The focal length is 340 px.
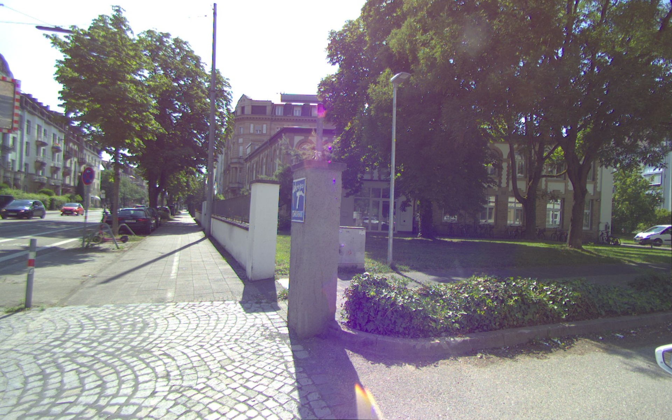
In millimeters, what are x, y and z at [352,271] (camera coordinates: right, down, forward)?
(339, 1323, 8013)

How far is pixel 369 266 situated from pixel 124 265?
226 inches

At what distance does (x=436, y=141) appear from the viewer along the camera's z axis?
38.5ft

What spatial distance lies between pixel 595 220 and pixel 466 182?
17.3 meters

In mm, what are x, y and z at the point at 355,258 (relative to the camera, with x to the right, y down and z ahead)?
(399, 1049, 8279)

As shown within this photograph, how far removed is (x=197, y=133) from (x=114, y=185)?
15489 mm

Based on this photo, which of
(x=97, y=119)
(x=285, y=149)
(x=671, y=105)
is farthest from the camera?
(x=285, y=149)

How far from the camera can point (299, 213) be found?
3.92m

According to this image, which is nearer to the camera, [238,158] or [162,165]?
[162,165]

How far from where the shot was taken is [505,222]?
27.2 m

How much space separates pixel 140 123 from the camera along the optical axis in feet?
48.7

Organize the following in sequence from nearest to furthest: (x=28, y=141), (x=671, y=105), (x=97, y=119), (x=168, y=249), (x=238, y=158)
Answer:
(x=671, y=105), (x=168, y=249), (x=97, y=119), (x=238, y=158), (x=28, y=141)

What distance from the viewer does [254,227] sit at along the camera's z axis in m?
6.70

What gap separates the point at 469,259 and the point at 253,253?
6.45 meters

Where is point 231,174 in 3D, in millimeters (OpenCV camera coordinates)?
(-17698, -6117, 57104)

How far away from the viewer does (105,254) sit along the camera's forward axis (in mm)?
10314

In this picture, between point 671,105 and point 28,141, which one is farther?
point 28,141

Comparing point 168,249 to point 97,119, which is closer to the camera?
point 168,249

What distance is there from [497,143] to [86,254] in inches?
1059

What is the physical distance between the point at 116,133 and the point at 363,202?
58.1 ft

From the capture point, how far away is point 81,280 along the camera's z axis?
6483 mm

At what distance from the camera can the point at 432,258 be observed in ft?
33.3

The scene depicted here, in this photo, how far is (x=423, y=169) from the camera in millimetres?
14095
